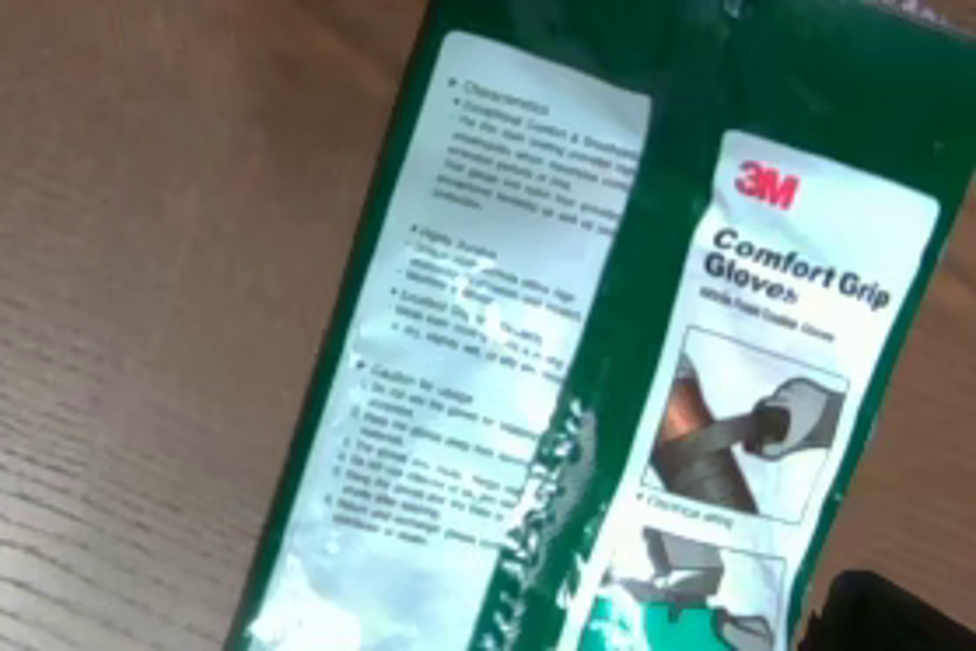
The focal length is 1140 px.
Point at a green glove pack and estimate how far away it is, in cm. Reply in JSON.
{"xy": [687, 138], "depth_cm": 26.3}
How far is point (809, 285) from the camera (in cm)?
26.9
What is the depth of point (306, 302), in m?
0.27
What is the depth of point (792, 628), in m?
0.28
